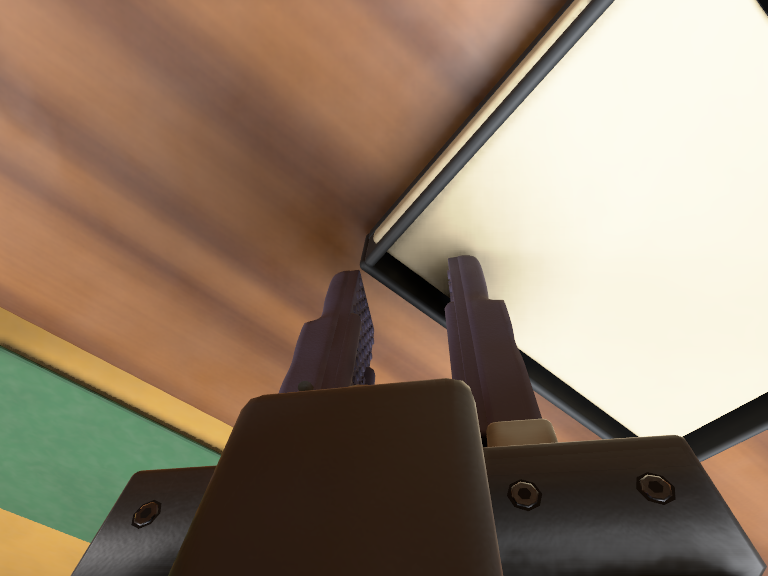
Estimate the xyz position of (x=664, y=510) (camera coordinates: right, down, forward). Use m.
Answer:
(0.037, 0.030, 0.057)

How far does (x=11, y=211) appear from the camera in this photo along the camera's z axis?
0.177 meters

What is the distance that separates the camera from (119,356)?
217 mm

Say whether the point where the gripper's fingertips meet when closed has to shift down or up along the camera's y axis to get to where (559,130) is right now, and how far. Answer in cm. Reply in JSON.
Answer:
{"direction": "up", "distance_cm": 4.9}

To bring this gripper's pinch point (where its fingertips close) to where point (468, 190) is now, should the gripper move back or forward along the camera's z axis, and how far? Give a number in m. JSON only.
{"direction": "back", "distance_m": 0.020}

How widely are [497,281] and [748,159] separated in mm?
81

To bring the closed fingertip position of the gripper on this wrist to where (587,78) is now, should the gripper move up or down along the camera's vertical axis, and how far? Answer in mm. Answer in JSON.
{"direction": "up", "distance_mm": 61}

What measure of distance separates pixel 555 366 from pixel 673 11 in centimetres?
12.1

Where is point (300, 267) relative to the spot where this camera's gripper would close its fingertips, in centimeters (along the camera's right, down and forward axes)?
(-4.5, -1.2, 2.4)

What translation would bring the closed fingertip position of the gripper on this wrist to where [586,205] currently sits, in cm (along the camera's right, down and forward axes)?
(5.6, -2.9, -2.0)

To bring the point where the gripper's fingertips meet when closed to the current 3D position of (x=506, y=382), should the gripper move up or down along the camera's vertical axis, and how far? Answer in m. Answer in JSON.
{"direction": "down", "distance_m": 0.018}

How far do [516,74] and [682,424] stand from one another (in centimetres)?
16.5

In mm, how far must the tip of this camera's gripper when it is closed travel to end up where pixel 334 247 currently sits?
40

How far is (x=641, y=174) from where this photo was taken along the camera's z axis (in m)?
0.132

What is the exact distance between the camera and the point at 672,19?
0.362ft

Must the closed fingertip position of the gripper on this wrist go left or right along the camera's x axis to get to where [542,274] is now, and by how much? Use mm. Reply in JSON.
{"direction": "right", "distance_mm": 47}

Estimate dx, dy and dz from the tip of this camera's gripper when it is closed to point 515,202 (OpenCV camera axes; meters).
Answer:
(0.033, -0.030, -0.019)

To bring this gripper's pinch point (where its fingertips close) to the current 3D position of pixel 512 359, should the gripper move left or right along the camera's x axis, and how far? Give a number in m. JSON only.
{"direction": "right", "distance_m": 0.021}

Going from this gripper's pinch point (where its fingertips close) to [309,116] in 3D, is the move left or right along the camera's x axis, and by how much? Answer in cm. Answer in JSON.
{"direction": "left", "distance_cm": 3.5}

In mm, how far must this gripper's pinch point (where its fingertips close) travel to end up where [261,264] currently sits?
67
